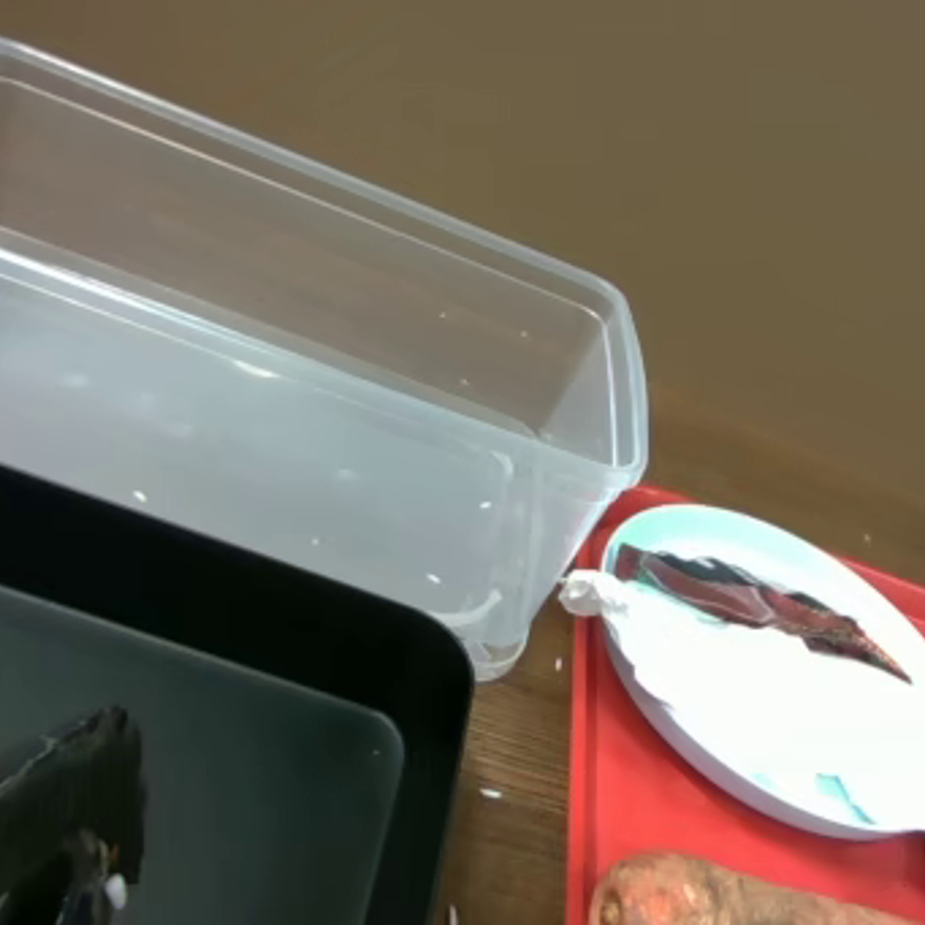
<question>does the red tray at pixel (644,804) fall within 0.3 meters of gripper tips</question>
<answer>yes</answer>
